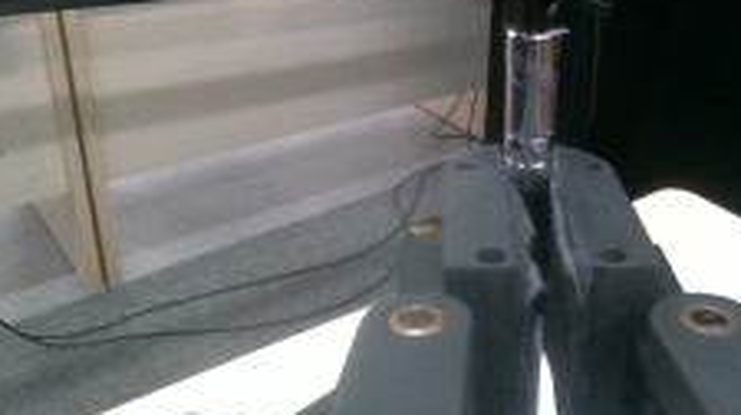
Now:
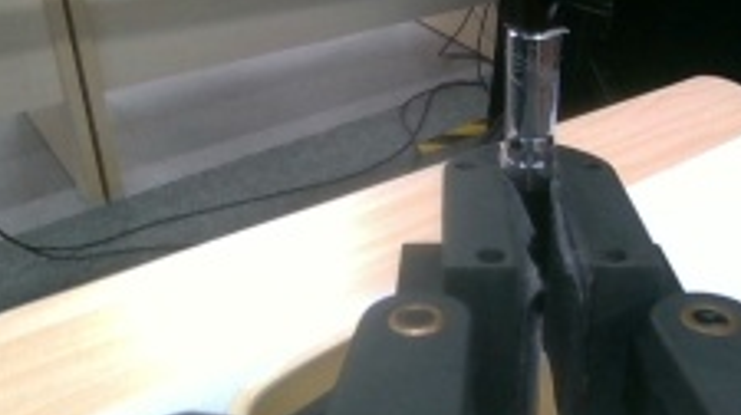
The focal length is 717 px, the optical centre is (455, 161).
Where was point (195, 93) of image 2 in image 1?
[195, 178]
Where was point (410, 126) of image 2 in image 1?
[402, 208]
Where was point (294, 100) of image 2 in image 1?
[291, 183]
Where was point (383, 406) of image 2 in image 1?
on the gripper
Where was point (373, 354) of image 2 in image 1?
on the gripper
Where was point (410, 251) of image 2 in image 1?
on the gripper
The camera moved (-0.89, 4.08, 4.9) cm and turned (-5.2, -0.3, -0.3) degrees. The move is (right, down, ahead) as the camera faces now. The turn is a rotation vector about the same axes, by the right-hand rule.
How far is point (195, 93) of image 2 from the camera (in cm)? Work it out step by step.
Match in image 1: (195, 178)
Lens distortion: small
Corrected for the turn = (195, 178) rotated by (5.2, 0.3, 0.3) degrees = (199, 112)
Disparity in y = 112 - 93 = 19 px
Pixels from centre = 112 - 161 = -49 px
Depth = (focal length · move down - pixels from centre · move ahead) / disparity = (717 · 4.08 - (-49) · 4.9) / 19 = (2925.36 - (-240.1)) / 19 = 3165.46 / 19 = 166.6 cm
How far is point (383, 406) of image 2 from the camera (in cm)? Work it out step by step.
Match in image 1: it moves with the camera, so can't triangulate
Depth by eye ≈ 5.8 cm
